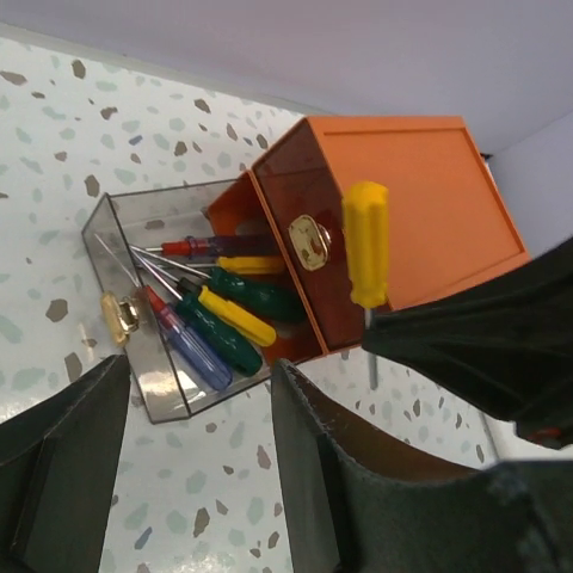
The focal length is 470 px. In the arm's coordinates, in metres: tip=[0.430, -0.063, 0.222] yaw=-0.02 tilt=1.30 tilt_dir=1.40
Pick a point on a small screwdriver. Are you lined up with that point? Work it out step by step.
Small screwdriver: at (364, 203)
Where the gripper would land if lowered straight down: (59, 435)
Offset right in the picture ≈ 0.045 m
Offset up in the picture ≈ 0.056 m
Picture right, in the arm's axes = (cos(yaw), sin(yaw)) = (cos(-0.02), sin(-0.02)) = (1.000, -0.020)
Picture up, in the arm's axes = (-sin(yaw), cos(yaw)) = (0.020, 1.000)
Move = offset right × picture right + offset up × picture up = 0.045 × (1.000, -0.020) + 0.056 × (0.020, 1.000) = (0.046, 0.055) m
Goal = tip + move = (0.430, -0.063) + (0.046, 0.055) = (0.476, -0.008) m
Distance to move = √(0.046² + 0.055²) = 0.072 m
Lined up (within 0.02 m)? 0.072 ≥ 0.02, so no
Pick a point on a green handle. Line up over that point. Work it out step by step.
Green handle: at (232, 346)
Where the gripper would land if lowered straight down: (59, 435)
Offset right in the picture ≈ 0.118 m
Offset up in the picture ≈ 0.072 m
Picture right, in the arm's axes = (cos(yaw), sin(yaw)) = (cos(-0.02), sin(-0.02)) = (1.000, -0.020)
Picture up, in the arm's axes = (-sin(yaw), cos(yaw)) = (0.020, 1.000)
Move = offset right × picture right + offset up × picture up = 0.118 × (1.000, -0.020) + 0.072 × (0.020, 1.000) = (0.119, 0.070) m
Goal = tip + move = (0.430, -0.063) + (0.119, 0.070) = (0.549, 0.007) m
Distance to move = √(0.119² + 0.070²) = 0.138 m
Lined up to begin with (within 0.02 m)? 0.138 ≥ 0.02, so no
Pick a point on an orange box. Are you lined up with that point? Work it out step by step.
Orange box: at (454, 238)
Where the gripper would land if lowered straight down: (59, 435)
Offset right in the picture ≈ 0.264 m
Offset up in the picture ≈ 0.155 m
Picture right, in the arm's axes = (cos(yaw), sin(yaw)) = (cos(-0.02), sin(-0.02)) = (1.000, -0.020)
Picture up, in the arm's axes = (-sin(yaw), cos(yaw)) = (0.020, 1.000)
Move = offset right × picture right + offset up × picture up = 0.264 × (1.000, -0.020) + 0.155 × (0.020, 1.000) = (0.267, 0.150) m
Goal = tip + move = (0.430, -0.063) + (0.267, 0.150) = (0.697, 0.087) m
Distance to move = √(0.267² + 0.150²) = 0.306 m
Lined up (within 0.02 m)? 0.306 ≥ 0.02, so no
